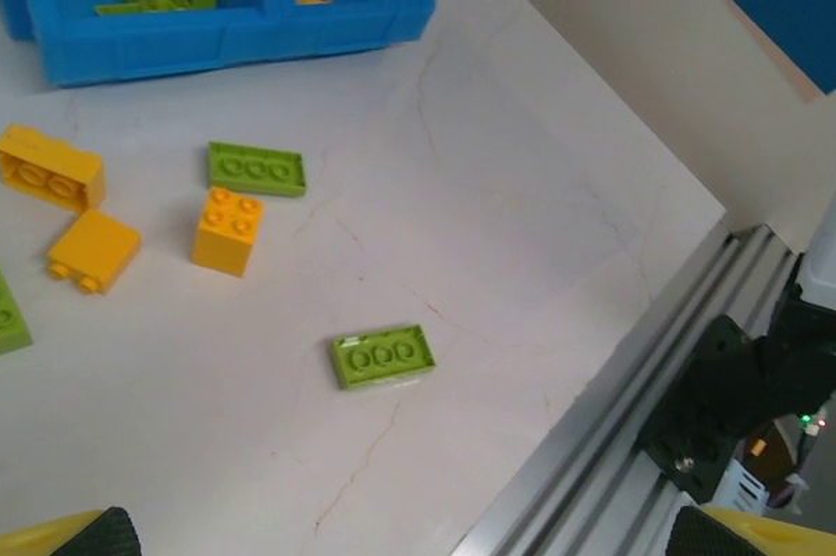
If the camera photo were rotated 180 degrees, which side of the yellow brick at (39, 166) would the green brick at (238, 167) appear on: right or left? left
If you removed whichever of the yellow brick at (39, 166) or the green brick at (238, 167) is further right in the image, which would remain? the yellow brick
